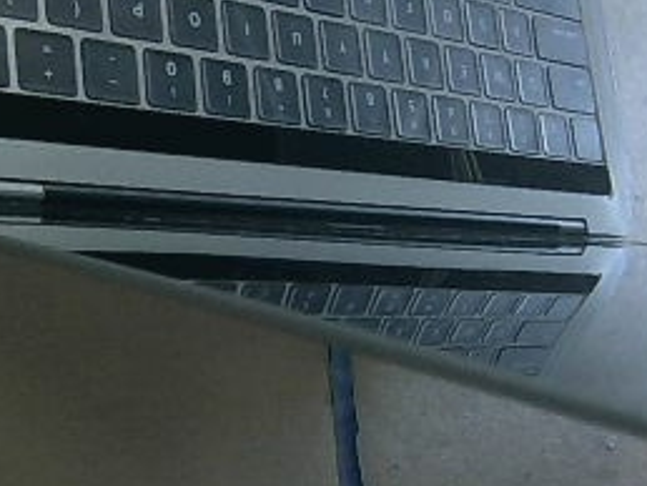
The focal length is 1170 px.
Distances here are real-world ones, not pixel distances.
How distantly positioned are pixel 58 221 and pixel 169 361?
0.050m

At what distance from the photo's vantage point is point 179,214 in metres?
0.308

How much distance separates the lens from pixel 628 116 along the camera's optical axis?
48.5cm

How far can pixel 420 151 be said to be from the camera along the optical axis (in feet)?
1.241

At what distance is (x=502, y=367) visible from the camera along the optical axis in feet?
0.406

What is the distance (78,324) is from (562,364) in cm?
17.9

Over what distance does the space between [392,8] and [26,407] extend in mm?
184

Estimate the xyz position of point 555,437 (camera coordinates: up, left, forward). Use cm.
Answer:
(-6.8, -8.0, 41.1)

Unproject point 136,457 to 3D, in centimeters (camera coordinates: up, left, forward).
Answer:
(-5.4, 4.7, 29.3)

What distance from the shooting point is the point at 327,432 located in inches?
13.32

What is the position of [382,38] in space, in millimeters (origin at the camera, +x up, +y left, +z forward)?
(65, -19, 377)

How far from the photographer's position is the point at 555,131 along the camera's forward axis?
0.432 metres

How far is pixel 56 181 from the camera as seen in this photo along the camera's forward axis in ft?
0.928

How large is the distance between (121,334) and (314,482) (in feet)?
0.246

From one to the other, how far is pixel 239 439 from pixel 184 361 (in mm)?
27

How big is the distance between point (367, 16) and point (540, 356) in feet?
0.825

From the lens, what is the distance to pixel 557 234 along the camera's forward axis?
0.420 meters

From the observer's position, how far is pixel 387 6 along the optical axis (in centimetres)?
38.4
